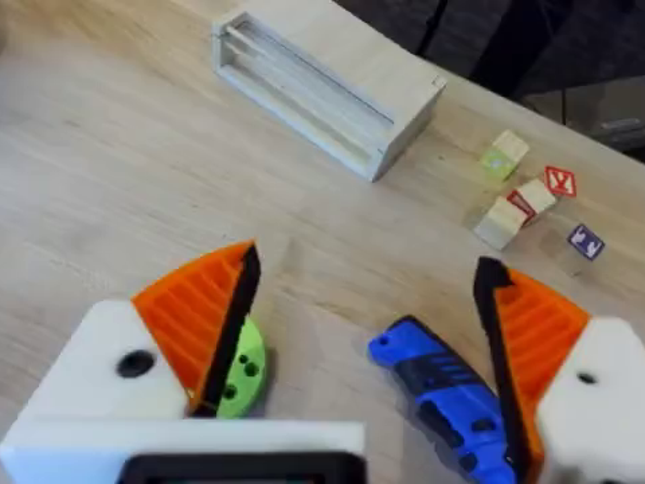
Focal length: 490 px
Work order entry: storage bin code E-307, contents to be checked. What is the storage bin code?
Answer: The storage bin code is E-307.
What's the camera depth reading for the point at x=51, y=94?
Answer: 42.2 cm
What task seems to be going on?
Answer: A gripper seems to be reaching toward objects on a table, perhaps to pick one up.
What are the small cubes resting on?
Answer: The small cubes are on the wooden table.
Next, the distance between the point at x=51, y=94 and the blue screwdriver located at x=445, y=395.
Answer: 39.1 cm
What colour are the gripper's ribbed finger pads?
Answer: Orange with black edges
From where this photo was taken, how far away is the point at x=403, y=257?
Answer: 40.9 cm
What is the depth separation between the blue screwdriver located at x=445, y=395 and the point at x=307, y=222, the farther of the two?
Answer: 8.5 cm
